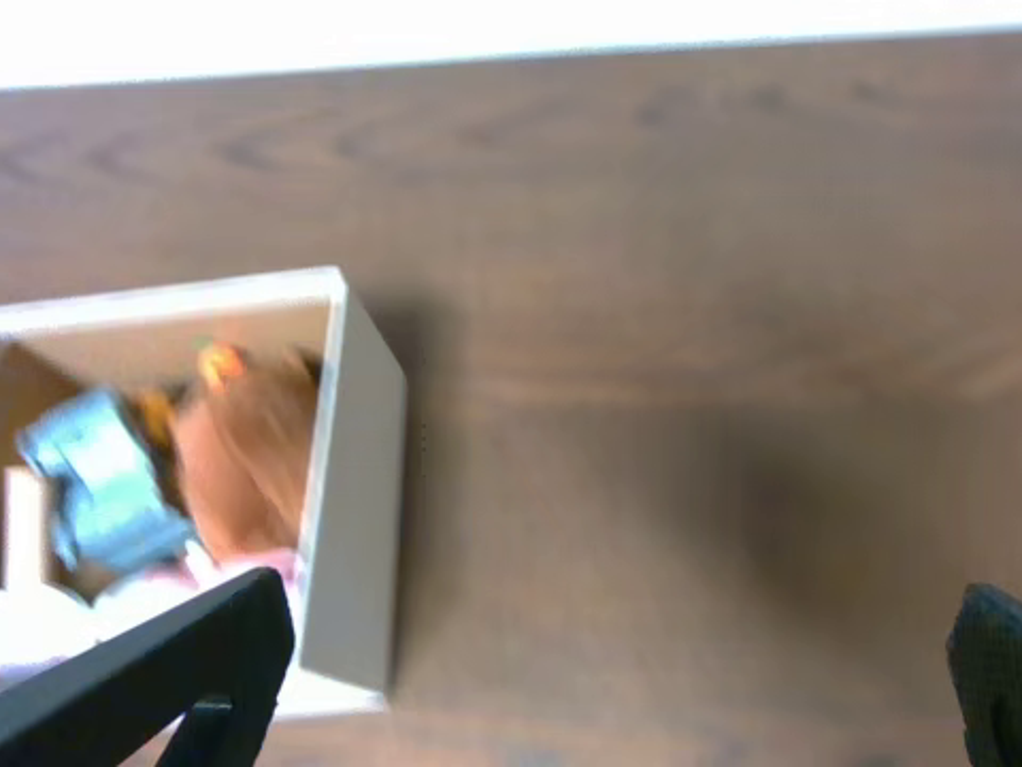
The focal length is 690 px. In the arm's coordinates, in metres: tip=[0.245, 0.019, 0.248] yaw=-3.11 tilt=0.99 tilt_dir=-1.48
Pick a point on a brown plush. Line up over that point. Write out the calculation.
Brown plush: pixel (245, 418)
Where the gripper would land: (665, 757)
Offset right in the picture ~ -0.181 m
Offset up in the picture ~ 0.128 m
Picture right, in the arm's axes = (cos(yaw), sin(yaw)) = (cos(-3.11), sin(-3.11)) = (-1.000, -0.032)
Picture up, in the arm's axes = (-sin(yaw), cos(yaw)) = (0.032, -1.000)
Move = offset right * picture right + offset up * picture up = -0.181 * (-1.000, -0.032) + 0.128 * (0.032, -1.000) = (0.185, -0.122) m
Target = tip + move = (0.245, 0.019) + (0.185, -0.122) = (0.430, -0.103) m
Distance to move = sqrt(0.185**2 + (-0.122)**2) = 0.222 m
Already lined up (within 0.02 m)? 0.222 >= 0.02, so no
